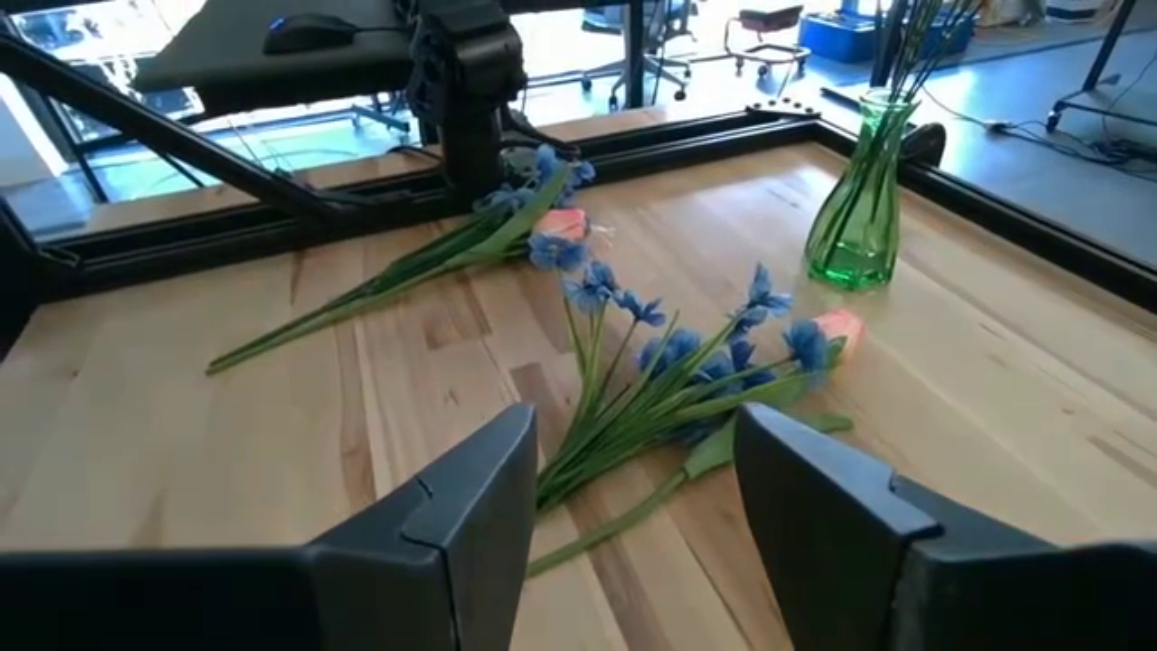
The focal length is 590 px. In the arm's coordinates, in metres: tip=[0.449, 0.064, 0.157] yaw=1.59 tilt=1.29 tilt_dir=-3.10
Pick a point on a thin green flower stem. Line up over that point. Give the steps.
Thin green flower stem: pixel (611, 527)
Where the gripper would land: below the image
Error right in the image ≈ -0.011 m
Error up in the image ≈ 0.089 m
Image right, in the arm's axes = (cos(yaw), sin(yaw)) = (cos(1.59), sin(1.59)) = (-0.019, 1.000)
Image up, in the arm's axes = (-sin(yaw), cos(yaw)) = (-1.000, -0.019)
Move = error right × image right + error up × image up = -0.011 × (-0.019, 1.000) + 0.089 × (-1.000, -0.019) = (-0.089, -0.013) m
Goal = tip + move = (0.449, 0.064) + (-0.089, -0.013) = (0.360, 0.051) m
Distance to move = √((-0.089)² + (-0.013)²) = 0.090 m
Lined up already (within 0.02 m)? 0.090 ≥ 0.02, so no
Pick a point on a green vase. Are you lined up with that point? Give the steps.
Green vase: pixel (854, 237)
Where the gripper would land: below the image
Error right in the image ≈ 0.165 m
Error up in the image ≈ 0.292 m
Image right, in the arm's axes = (cos(yaw), sin(yaw)) = (cos(1.59), sin(1.59)) = (-0.019, 1.000)
Image up, in the arm's axes = (-sin(yaw), cos(yaw)) = (-1.000, -0.019)
Move = error right × image right + error up × image up = 0.165 × (-0.019, 1.000) + 0.292 × (-1.000, -0.019) = (-0.295, 0.159) m
Goal = tip + move = (0.449, 0.064) + (-0.295, 0.159) = (0.154, 0.223) m
Distance to move = √((-0.295)² + 0.159²) = 0.335 m
Lined up (within 0.02 m)? 0.335 ≥ 0.02, so no
